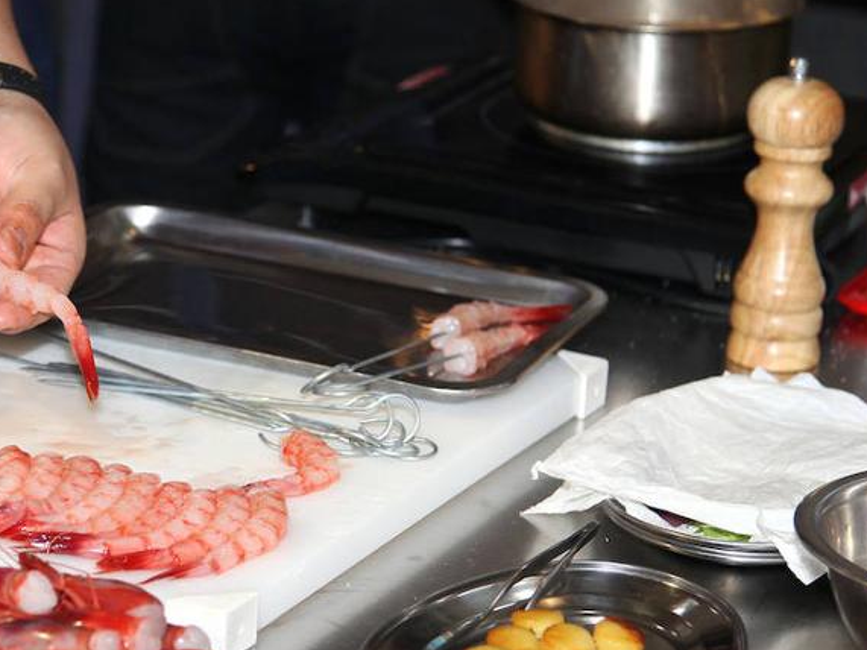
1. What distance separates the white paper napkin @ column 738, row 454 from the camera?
5 feet.
